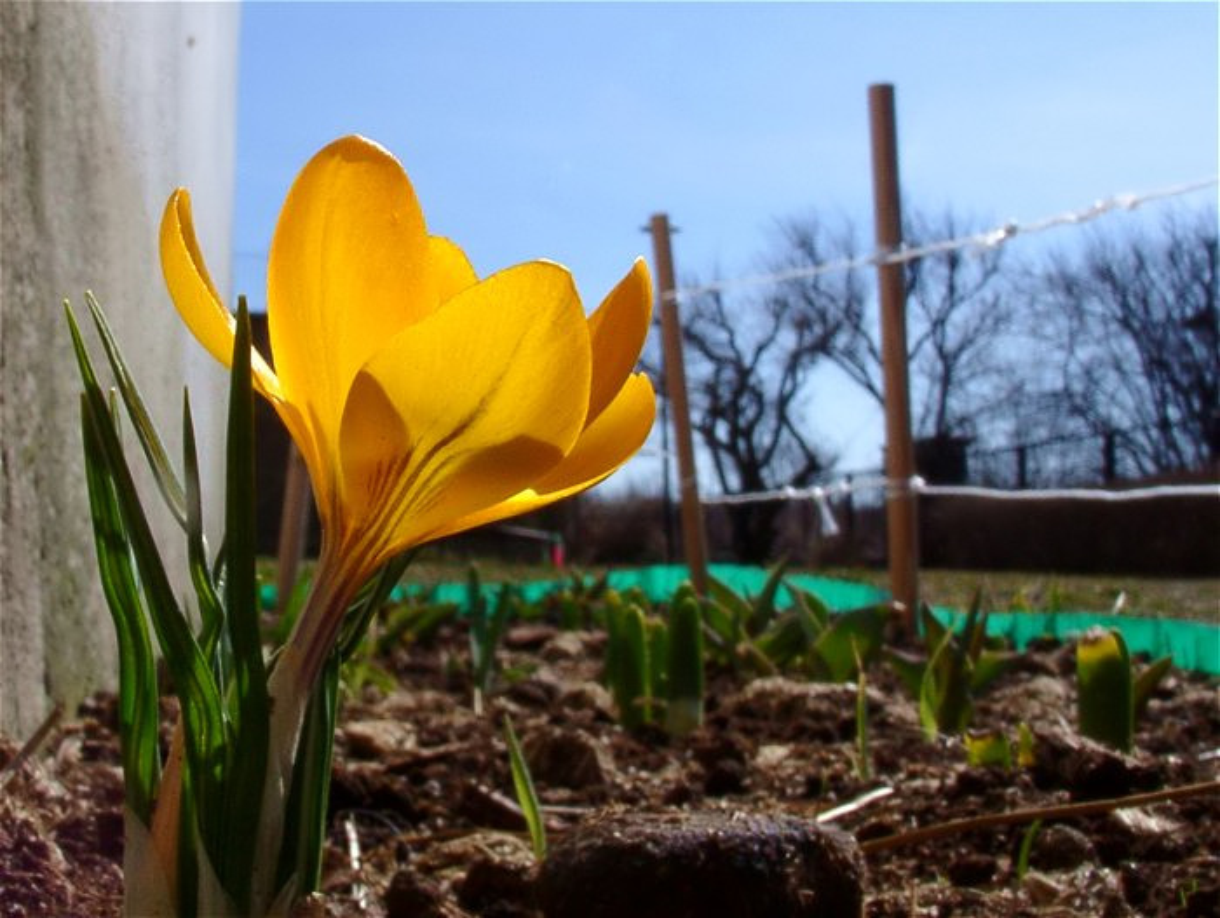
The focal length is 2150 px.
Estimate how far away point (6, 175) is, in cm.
34.6
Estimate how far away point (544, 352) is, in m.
0.239
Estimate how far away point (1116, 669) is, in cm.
35.8
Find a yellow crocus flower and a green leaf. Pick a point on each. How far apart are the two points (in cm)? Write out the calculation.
Yellow crocus flower: at (417, 377), depth ≈ 23.9 cm
Green leaf: at (128, 638), depth ≈ 25.4 cm
Offset across the image ≈ 4.7 cm
Depth offset = 25.4 - 23.9 = 1.5 cm
Straight-line distance = √(offset across the image² + depth offset²) = √(4.7² + 1.5²) = 4.9 cm
